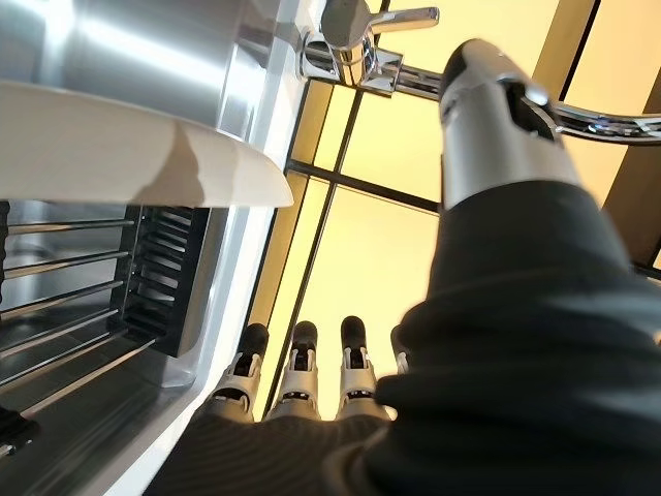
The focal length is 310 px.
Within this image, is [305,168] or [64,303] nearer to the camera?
[64,303]

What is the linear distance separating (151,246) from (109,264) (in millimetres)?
40

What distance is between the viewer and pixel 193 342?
0.352 metres

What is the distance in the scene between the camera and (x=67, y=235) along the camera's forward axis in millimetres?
260

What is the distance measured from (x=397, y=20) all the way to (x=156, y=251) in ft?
0.931

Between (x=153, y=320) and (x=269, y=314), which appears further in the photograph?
(x=269, y=314)

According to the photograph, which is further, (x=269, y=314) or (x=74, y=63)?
(x=269, y=314)

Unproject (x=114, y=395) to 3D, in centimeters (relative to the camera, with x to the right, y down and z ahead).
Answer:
(-19.3, 13.2, 29.4)

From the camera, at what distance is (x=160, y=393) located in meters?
0.332

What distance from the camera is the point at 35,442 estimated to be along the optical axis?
0.752 ft

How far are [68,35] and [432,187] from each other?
15.84 inches

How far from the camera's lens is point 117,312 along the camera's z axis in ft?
1.021

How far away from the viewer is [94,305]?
0.969 ft

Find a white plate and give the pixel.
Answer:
[134, 146]

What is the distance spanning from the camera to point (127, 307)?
31.2cm

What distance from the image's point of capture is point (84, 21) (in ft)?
0.914

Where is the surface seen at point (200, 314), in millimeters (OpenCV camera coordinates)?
(-135, 69, 348)

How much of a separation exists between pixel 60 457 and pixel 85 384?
0.060 metres
